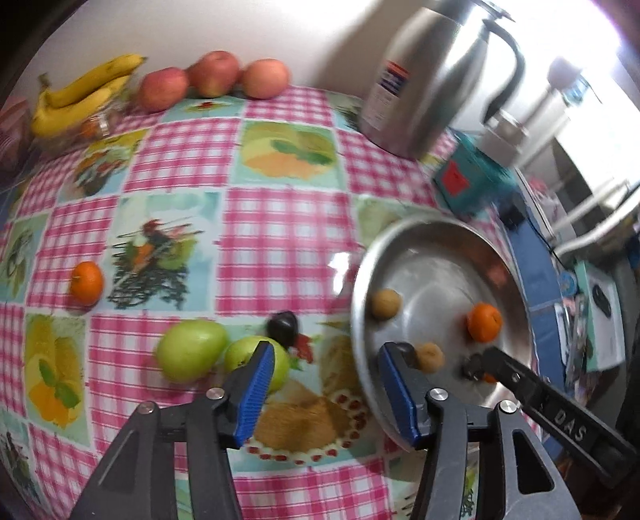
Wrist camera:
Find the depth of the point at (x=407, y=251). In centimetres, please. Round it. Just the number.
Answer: 22
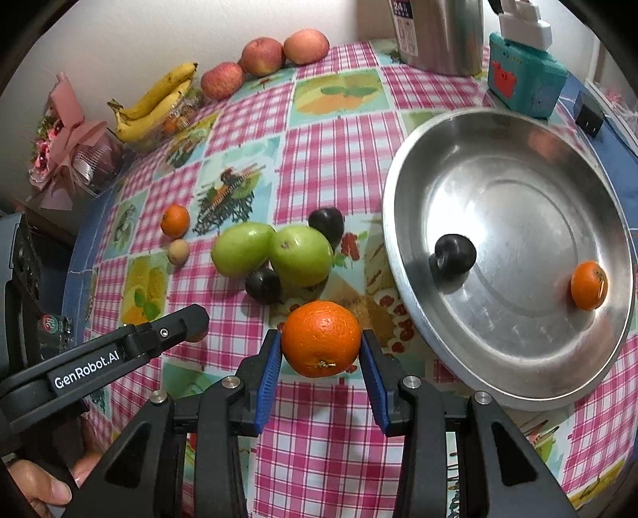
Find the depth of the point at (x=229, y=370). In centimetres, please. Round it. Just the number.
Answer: 18
